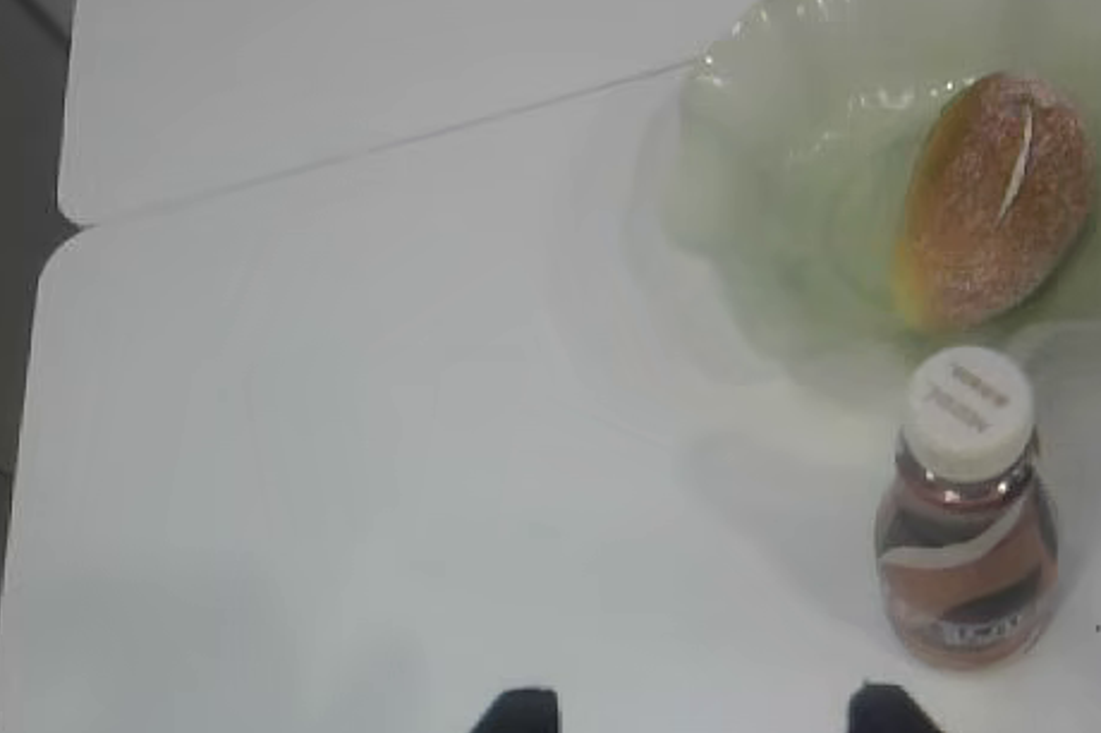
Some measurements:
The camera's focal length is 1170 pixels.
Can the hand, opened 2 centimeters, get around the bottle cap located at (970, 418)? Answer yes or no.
no

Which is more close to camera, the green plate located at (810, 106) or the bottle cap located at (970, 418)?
the bottle cap

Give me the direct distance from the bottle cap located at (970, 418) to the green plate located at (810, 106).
0.277 meters

